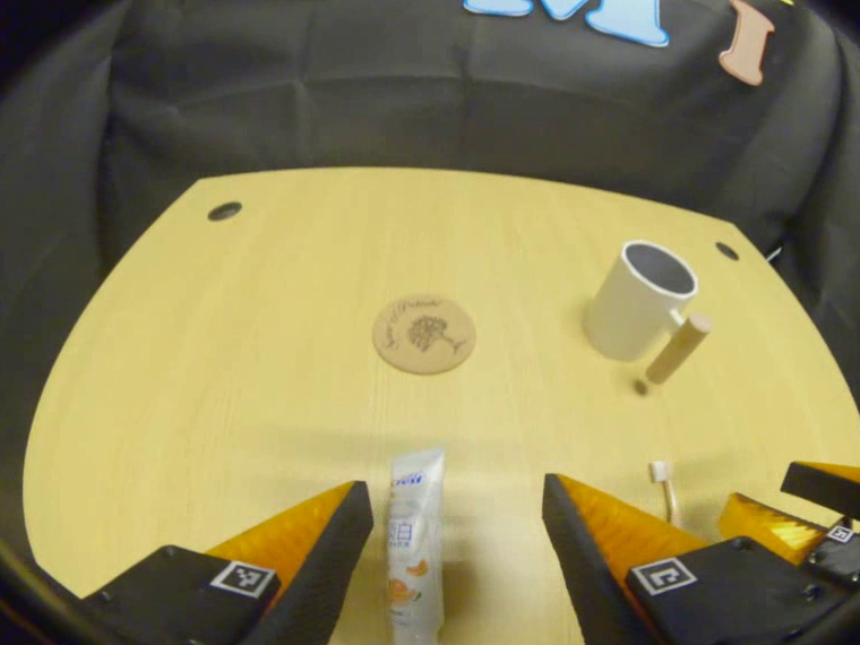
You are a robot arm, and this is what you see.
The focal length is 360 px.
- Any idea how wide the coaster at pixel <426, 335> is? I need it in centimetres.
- 9.9cm
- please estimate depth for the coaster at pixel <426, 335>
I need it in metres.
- 0.348m
